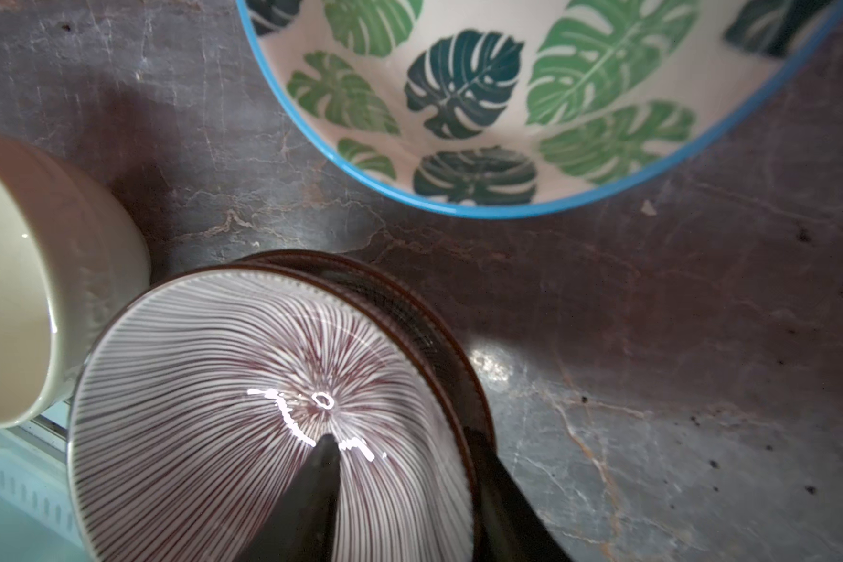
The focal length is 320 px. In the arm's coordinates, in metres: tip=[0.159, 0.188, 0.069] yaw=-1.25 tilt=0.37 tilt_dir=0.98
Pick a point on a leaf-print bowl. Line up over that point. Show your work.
Leaf-print bowl: pixel (492, 102)
Where the gripper would land: (427, 361)
Gap right in the image ≈ 0.023 m
Gap up in the image ≈ 0.099 m
Image right, in the arm's axes = (cos(yaw), sin(yaw)) = (cos(-1.25), sin(-1.25)) = (0.315, -0.949)
Image up, in the arm's axes = (-sin(yaw), cos(yaw)) = (0.949, 0.315)
Move = gap right · image right + gap up · image up = 0.023 · (0.315, -0.949) + 0.099 · (0.949, 0.315) = (0.101, 0.009) m
Target = tip + move = (0.159, 0.188) + (0.101, 0.009) = (0.260, 0.197) m
Distance to move = √(0.101² + 0.009²) = 0.101 m
Lined up before moving (within 0.02 m)? 0.101 ≥ 0.02, so no
